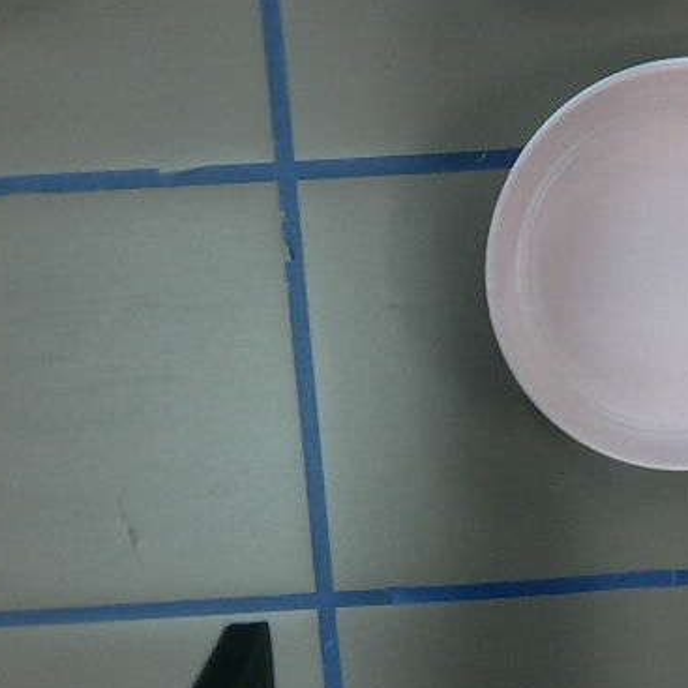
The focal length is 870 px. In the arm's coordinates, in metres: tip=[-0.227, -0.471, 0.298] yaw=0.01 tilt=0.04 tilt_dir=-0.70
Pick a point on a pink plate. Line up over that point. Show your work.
Pink plate: pixel (687, 274)
Where the gripper would land: (476, 354)
Offset right in the image ≈ 0.111 m
Offset up in the image ≈ 0.040 m
Image right, in the arm's axes = (cos(yaw), sin(yaw)) = (cos(0.01), sin(0.01)) = (1.000, 0.010)
Image up, in the arm's axes = (-sin(yaw), cos(yaw)) = (-0.010, 1.000)
Move = offset right × image right + offset up × image up = 0.111 × (1.000, 0.010) + 0.040 × (-0.010, 1.000) = (0.111, 0.041) m
New position = tip + move = (-0.227, -0.471) + (0.111, 0.041) = (-0.116, -0.430) m
Distance to move = √(0.111² + 0.041²) = 0.118 m
Lined up before the move (within 0.02 m)? 0.118 ≥ 0.02, so no
